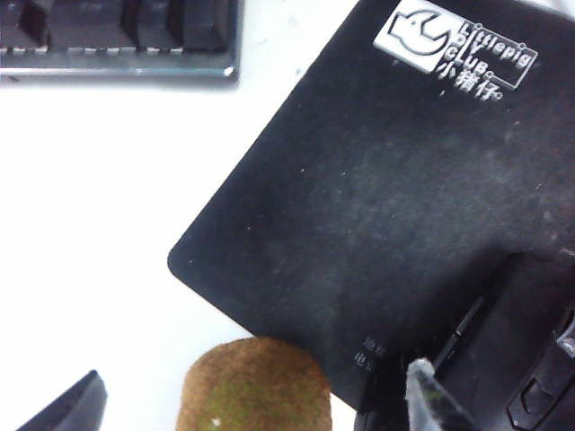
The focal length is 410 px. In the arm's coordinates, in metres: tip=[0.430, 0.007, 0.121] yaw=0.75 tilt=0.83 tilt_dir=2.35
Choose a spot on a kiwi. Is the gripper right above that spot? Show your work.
Kiwi: pixel (253, 385)
Where the gripper would land: (272, 359)
Offset right in the image ≈ -0.005 m
Offset up in the image ≈ -0.008 m
Image right, in the arm's axes = (cos(yaw), sin(yaw)) = (cos(0.75), sin(0.75)) = (0.732, 0.682)
Image up, in the arm's axes = (-sin(yaw), cos(yaw)) = (-0.682, 0.732)
Move = offset right × image right + offset up × image up = -0.005 × (0.732, 0.682) + (-0.008) × (-0.682, 0.732) = (0.002, -0.009) m
New position = tip + move = (0.430, 0.007) + (0.002, -0.009) = (0.432, -0.002) m
Distance to move = √(0.002² + (-0.009)²) = 0.009 m
Lined up (within 0.02 m)? 0.009 < 0.02, so yes
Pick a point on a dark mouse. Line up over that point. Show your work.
Dark mouse: pixel (513, 359)
Where the gripper would land: (272, 359)
Offset right in the image ≈ 0.085 m
Offset up in the image ≈ 0.002 m
Image right, in the arm's axes = (cos(yaw), sin(yaw)) = (cos(0.75), sin(0.75)) = (0.732, 0.682)
Image up, in the arm's axes = (-sin(yaw), cos(yaw)) = (-0.682, 0.732)
Move = offset right × image right + offset up × image up = 0.085 × (0.732, 0.682) + 0.002 × (-0.682, 0.732) = (0.061, 0.059) m
New position = tip + move = (0.430, 0.007) + (0.061, 0.059) = (0.491, 0.066) m
Distance to move = √(0.061² + 0.059²) = 0.085 m
Lined up before the move (within 0.02 m)? 0.085 ≥ 0.02, so no
